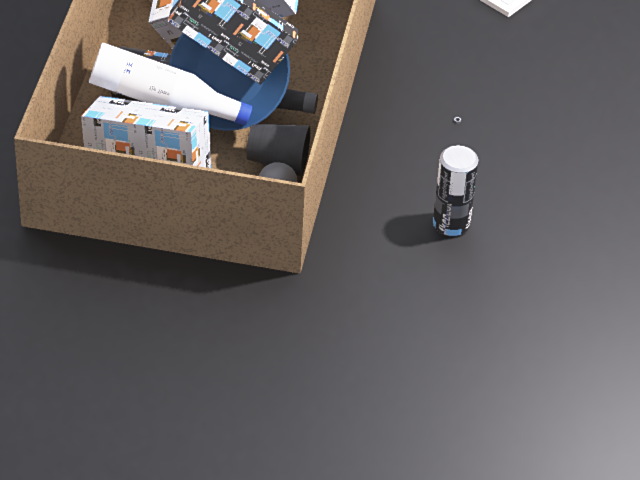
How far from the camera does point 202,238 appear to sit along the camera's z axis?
301.9 centimetres

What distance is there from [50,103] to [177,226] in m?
0.270

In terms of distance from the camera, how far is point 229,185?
2.935 m

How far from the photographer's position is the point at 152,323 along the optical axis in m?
2.957

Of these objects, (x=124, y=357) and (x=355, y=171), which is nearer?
(x=124, y=357)

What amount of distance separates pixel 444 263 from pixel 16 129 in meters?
0.667

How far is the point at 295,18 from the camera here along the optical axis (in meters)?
3.401

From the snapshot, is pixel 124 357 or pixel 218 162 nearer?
pixel 124 357

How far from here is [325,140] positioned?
3.065m

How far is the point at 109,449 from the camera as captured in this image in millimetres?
2806

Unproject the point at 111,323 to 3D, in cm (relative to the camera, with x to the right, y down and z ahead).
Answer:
(-28.2, 11.3, 295.4)

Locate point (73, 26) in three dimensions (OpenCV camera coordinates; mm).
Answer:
(-356, -309, 3160)

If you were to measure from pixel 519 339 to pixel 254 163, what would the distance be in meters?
0.488

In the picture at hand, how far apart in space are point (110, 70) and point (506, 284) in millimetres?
631

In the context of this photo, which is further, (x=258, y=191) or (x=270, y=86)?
(x=270, y=86)

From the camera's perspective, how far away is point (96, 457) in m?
2.796

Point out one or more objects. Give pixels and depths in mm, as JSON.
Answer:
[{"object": "cup", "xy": [279, 145], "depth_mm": 3115}, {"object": "can", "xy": [455, 190], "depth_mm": 3023}]

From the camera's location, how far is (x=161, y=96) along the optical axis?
309.4 cm
